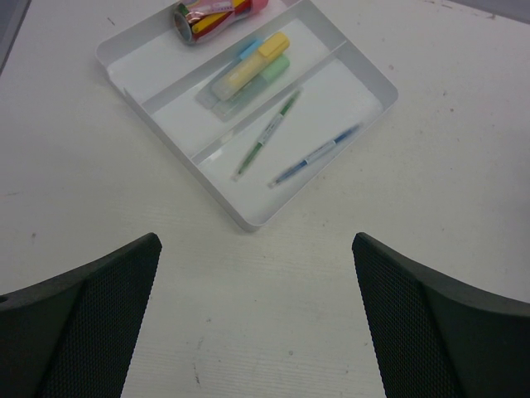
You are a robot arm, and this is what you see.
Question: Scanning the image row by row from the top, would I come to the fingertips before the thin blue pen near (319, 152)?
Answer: No

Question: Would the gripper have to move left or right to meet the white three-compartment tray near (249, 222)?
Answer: Left

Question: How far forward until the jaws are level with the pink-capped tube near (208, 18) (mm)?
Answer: 326 mm

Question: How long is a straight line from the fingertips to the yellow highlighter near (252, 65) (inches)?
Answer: 11.6 in

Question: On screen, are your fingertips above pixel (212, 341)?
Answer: Yes

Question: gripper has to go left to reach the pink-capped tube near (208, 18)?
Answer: Yes

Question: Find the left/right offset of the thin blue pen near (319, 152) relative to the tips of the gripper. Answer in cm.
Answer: 7.0 cm to the right

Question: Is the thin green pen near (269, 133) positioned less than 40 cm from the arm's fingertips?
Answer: Yes

